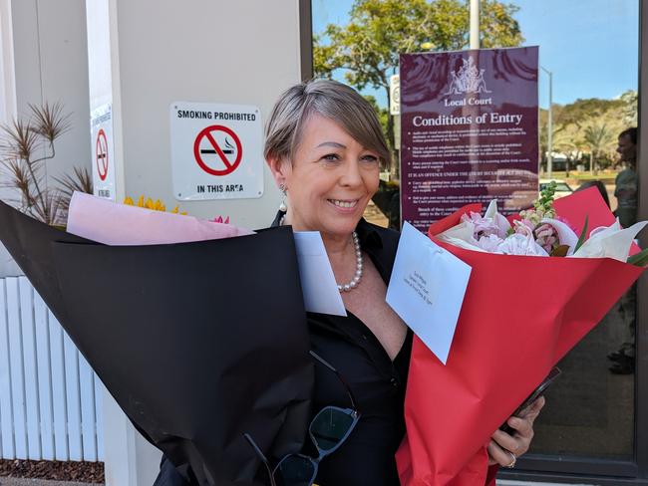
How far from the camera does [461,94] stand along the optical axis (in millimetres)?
3561

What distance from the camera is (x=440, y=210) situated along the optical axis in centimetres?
363

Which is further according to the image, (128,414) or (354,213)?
(354,213)

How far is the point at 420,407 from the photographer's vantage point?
46.7 inches

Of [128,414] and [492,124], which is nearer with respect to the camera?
[128,414]

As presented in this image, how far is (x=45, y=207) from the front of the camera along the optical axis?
3.72 m

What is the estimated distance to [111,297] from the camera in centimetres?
90

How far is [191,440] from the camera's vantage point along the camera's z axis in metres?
0.92

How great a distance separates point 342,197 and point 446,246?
0.39 meters

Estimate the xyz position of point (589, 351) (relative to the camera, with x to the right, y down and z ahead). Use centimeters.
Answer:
(166, 67, 352)

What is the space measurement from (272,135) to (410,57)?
2488mm

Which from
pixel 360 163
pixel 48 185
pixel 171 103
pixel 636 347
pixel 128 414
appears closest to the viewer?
pixel 128 414

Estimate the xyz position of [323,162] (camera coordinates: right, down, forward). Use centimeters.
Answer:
(0, -20, 139)

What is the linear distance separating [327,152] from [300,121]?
4.2 inches

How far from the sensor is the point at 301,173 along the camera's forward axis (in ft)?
4.63

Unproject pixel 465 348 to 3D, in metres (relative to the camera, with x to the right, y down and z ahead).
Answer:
(0.27, 0.20, 1.07)

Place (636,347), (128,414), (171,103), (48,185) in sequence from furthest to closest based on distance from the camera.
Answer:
(48,185) > (636,347) > (171,103) > (128,414)

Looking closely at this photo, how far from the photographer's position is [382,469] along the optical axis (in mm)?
1355

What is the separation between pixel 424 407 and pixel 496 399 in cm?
16

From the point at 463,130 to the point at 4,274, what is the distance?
373cm

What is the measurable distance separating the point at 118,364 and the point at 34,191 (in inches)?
155

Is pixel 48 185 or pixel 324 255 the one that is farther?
pixel 48 185

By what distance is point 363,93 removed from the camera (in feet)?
12.3
